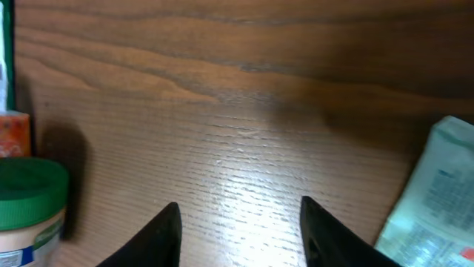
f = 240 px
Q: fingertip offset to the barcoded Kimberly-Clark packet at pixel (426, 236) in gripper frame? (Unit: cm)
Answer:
9.1 centimeters right / 2.0 centimeters down / 1.1 centimeters forward.
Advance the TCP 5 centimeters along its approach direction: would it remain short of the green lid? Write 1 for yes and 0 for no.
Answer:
1
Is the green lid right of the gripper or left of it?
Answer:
Left.
